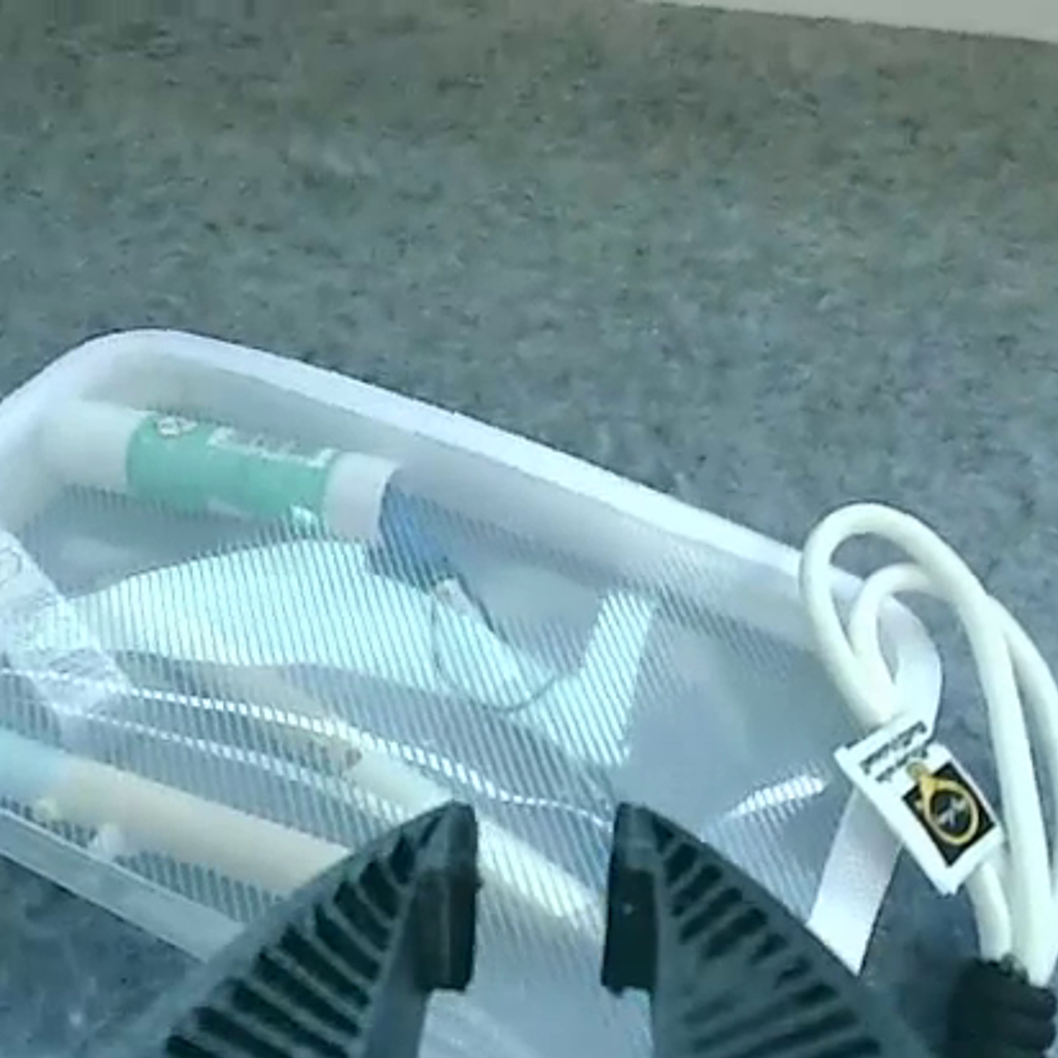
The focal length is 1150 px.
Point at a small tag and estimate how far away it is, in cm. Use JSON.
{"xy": [933, 807], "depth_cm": 21.7}
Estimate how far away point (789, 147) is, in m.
0.392
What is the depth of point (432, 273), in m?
0.340
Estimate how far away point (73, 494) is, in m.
0.282
